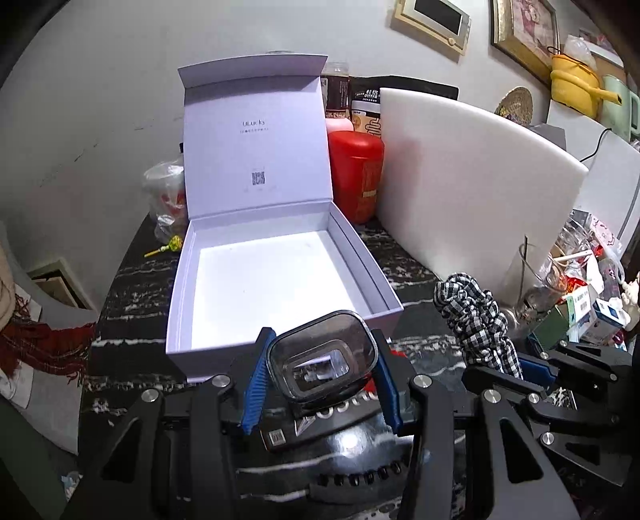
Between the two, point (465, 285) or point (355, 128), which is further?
point (355, 128)

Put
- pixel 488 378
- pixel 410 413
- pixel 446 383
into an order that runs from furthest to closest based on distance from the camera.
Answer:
1. pixel 446 383
2. pixel 488 378
3. pixel 410 413

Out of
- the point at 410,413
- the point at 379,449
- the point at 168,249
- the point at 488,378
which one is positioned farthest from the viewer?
the point at 168,249

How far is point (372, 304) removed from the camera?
0.931 ft

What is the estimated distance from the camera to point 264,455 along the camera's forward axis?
165 millimetres

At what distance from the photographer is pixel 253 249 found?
0.36 m

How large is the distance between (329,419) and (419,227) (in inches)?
11.44

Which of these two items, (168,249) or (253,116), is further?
(168,249)

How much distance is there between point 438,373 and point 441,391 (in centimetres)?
19.8

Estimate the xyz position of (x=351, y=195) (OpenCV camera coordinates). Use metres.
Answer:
(0.052, -0.122, 0.384)

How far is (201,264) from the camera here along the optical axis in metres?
0.33

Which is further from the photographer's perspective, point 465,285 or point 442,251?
point 442,251

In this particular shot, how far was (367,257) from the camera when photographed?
0.29 metres

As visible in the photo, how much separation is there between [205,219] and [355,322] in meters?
0.31

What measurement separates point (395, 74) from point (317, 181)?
15.42 inches

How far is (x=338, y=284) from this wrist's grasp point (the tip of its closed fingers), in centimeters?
19.1

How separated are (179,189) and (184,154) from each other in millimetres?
54

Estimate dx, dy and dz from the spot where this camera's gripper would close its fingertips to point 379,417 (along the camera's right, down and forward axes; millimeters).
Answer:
(57, 103, 66)

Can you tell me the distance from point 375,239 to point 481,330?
1.045 ft

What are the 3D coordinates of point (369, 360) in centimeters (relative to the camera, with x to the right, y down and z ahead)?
(2.0, 3.6, 9.2)

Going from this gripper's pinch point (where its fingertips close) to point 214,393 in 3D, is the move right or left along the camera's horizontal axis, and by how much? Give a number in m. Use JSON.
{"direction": "left", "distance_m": 0.033}

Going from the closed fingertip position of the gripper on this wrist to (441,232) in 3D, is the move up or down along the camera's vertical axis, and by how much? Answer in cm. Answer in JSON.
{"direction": "up", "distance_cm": 8.9}

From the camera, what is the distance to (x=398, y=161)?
1.118ft

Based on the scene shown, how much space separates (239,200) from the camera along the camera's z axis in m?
0.34

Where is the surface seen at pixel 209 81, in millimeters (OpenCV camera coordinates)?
(-171, -297, 271)

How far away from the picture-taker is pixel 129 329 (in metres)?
0.24

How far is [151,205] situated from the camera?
0.32 metres
